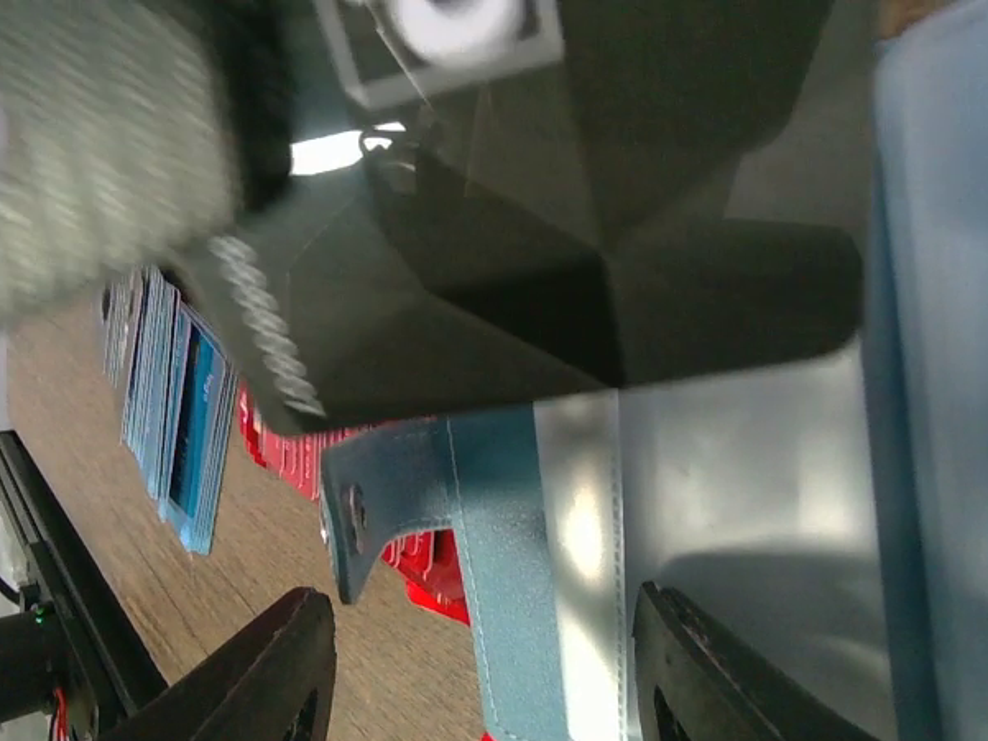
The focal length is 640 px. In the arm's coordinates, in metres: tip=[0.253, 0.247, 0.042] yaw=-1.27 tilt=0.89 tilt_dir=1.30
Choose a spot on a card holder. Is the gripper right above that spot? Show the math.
Card holder: pixel (510, 543)
Spot straight below the gripper: (558, 600)
Gap right in the picture: about -0.010 m
Gap up in the picture: about 0.008 m
Picture right, in the arm's axes = (cos(yaw), sin(yaw)) = (cos(-1.27), sin(-1.27)) = (0.296, -0.955)
Picture up, in the arm's axes = (-sin(yaw), cos(yaw)) = (0.955, 0.296)
Move = gap right * picture right + gap up * picture up = -0.010 * (0.296, -0.955) + 0.008 * (0.955, 0.296) = (0.005, 0.012) m
Target = tip + move = (0.253, 0.247) + (0.005, 0.012) = (0.258, 0.259) m
Distance to move = sqrt(0.005^2 + 0.012^2) = 0.013 m
Lined up (within 0.02 m)? 0.013 < 0.02, so yes
